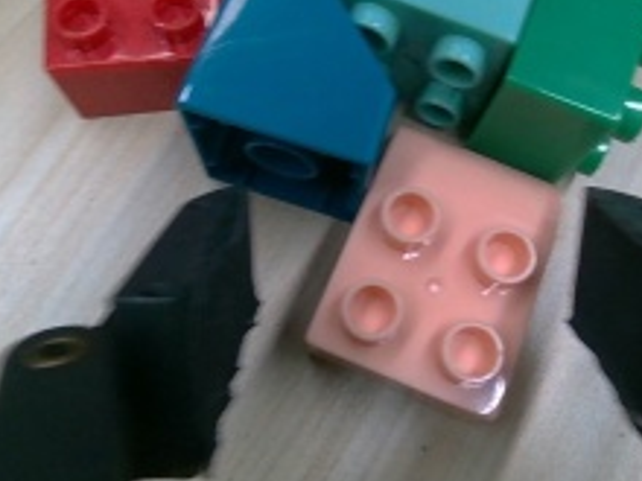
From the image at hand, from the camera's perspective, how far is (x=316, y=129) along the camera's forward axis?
9.6cm

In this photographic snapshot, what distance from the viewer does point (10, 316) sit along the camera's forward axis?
0.396 feet

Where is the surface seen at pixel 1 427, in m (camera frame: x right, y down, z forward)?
(-0.027, 0.016, 0.057)

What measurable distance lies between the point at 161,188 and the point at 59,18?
0.035 meters

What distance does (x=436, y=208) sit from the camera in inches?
3.97

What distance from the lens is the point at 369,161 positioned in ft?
0.312

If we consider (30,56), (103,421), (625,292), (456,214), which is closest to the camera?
(103,421)

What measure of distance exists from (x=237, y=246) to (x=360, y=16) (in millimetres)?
47

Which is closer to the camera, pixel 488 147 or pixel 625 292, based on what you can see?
pixel 625 292

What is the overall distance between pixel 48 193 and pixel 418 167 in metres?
0.072

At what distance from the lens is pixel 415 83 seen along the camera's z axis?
12.2cm

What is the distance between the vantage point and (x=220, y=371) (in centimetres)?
7.9

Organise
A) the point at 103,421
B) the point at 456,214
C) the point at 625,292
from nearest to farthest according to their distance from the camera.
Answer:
1. the point at 103,421
2. the point at 625,292
3. the point at 456,214

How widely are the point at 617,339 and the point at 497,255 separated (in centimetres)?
2.5

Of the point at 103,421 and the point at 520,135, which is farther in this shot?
the point at 520,135

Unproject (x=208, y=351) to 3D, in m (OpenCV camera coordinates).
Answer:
(-0.013, 0.013, 0.076)

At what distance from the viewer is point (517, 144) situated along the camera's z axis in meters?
0.113

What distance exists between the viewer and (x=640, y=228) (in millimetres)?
79

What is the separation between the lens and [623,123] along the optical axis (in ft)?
0.334

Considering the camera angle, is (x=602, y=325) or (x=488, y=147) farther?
(x=488, y=147)

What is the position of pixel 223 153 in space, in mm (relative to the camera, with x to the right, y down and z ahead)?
(-17, -16, 116)

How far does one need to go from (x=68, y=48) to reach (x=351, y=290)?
6.7cm

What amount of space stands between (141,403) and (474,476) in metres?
0.067
